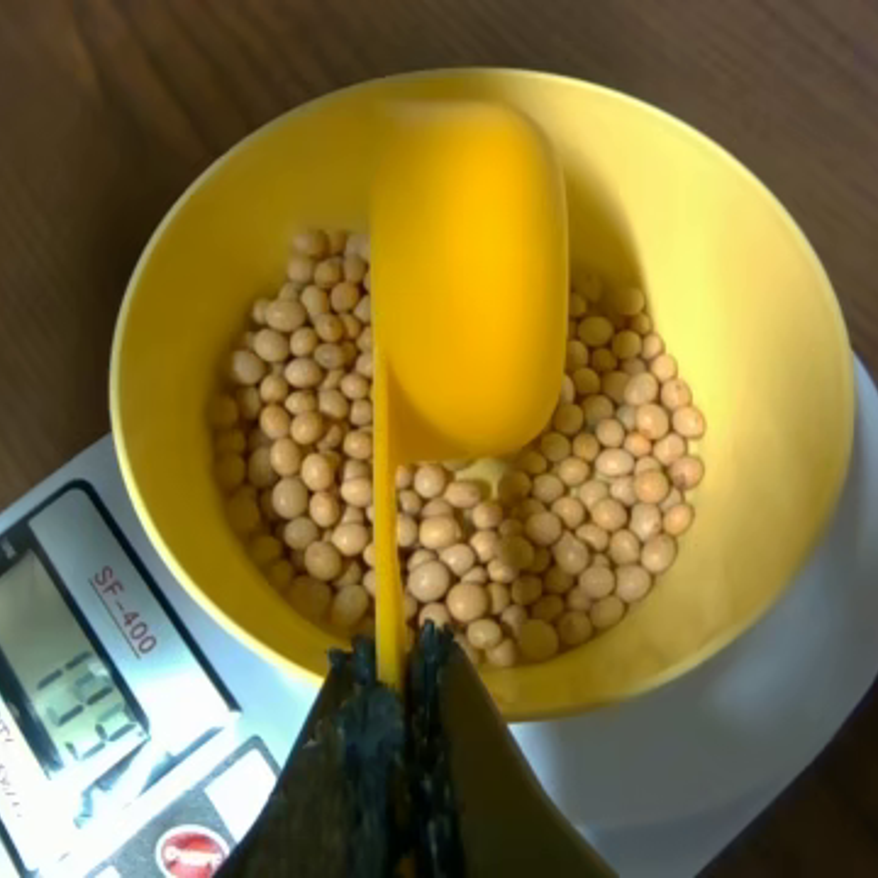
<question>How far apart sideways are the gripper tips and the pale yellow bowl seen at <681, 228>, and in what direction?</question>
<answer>Probably 6 cm to the right.</answer>
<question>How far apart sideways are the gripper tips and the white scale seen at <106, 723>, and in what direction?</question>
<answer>Probably 6 cm to the left.</answer>
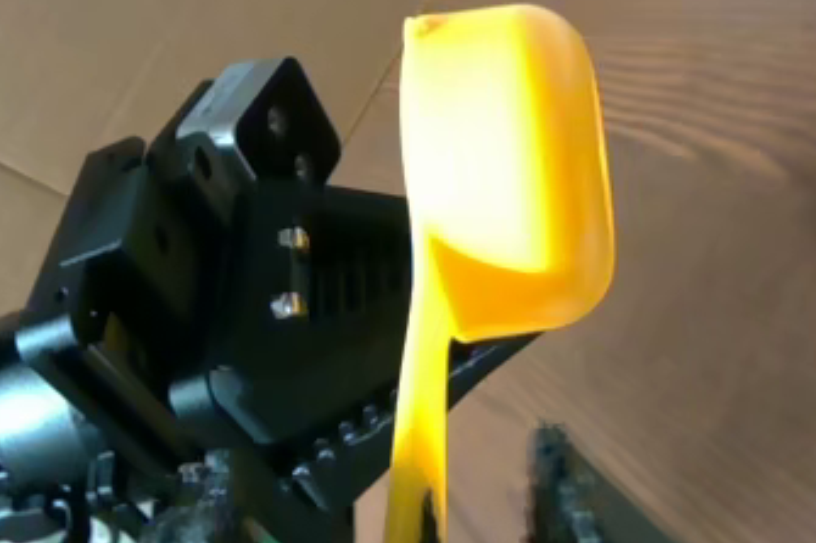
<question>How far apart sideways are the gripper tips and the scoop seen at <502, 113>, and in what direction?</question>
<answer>Probably 2 cm to the right.</answer>
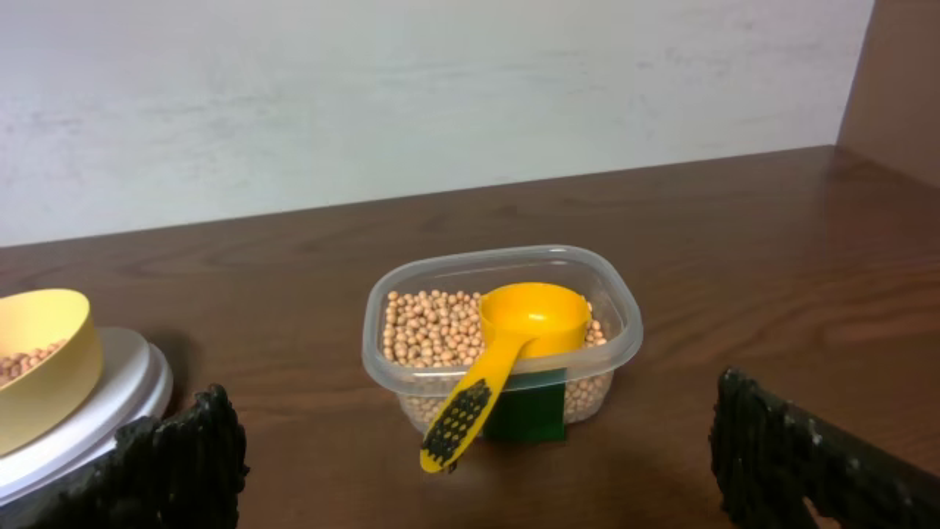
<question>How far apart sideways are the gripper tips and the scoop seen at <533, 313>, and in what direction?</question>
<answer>Probably 4 cm to the right.</answer>
